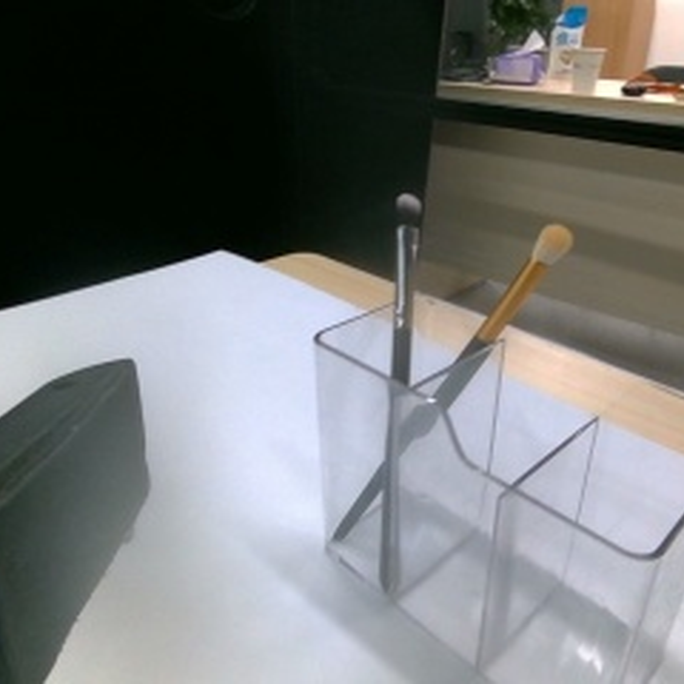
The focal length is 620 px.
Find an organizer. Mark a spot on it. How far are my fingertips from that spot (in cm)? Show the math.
Where the fingertips would meet: at (429, 376), depth ≈ 11.2 cm
Organizer: at (514, 514), depth ≈ 17.2 cm
Forward = object depth - fingertip depth = 17.2 - 11.2 = 6.0 cm
Right of the fingertips ≈ 2.8 cm
Down from the fingertips ≈ 4.2 cm
Total distance = √(forward² + right² + down²) = √(6.0² + 2.8² + 4.2²) = 7.8 cm
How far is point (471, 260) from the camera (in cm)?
173.0
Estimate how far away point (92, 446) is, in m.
0.07
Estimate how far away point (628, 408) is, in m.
0.20
